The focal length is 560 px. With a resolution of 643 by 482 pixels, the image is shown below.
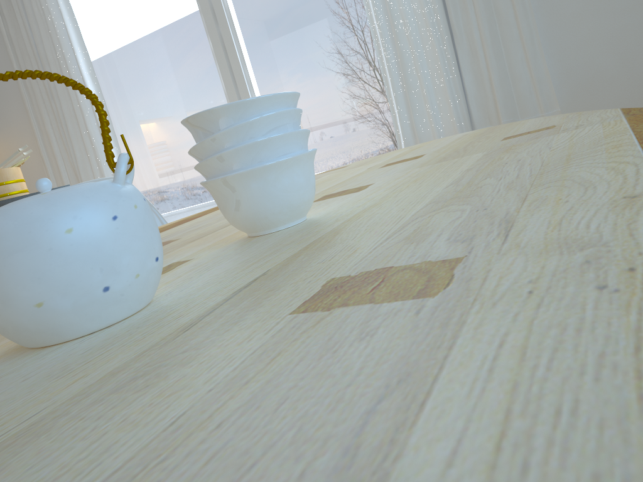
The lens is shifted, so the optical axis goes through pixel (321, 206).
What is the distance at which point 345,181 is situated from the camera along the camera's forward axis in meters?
1.10

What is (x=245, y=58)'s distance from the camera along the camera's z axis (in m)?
3.30

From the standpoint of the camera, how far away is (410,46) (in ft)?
8.77

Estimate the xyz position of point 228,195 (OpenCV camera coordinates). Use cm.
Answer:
(-11, -1, 65)

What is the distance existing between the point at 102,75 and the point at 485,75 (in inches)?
103

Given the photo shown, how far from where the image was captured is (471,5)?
8.34 ft

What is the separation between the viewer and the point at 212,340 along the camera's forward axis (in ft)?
1.02

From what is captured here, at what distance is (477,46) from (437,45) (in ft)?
0.59

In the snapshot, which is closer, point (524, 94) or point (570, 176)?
point (570, 176)

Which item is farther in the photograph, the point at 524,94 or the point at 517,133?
the point at 524,94

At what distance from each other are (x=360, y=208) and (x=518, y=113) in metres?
2.12

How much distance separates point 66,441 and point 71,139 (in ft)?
12.9

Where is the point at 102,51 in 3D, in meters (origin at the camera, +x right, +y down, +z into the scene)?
(-1.49, -1.05, 3.77)

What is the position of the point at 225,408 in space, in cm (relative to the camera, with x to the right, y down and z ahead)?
(-4, 8, 22)

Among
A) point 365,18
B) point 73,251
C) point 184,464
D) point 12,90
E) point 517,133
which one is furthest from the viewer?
point 12,90

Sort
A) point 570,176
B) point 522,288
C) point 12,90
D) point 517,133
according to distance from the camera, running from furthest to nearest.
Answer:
point 12,90, point 517,133, point 570,176, point 522,288

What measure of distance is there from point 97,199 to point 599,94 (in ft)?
8.34

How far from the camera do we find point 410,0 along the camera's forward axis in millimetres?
2639

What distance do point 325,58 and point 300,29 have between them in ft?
0.73

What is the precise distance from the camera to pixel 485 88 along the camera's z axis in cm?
258

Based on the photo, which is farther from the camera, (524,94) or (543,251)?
(524,94)

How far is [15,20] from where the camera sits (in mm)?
3842

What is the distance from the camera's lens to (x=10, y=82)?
4.09m
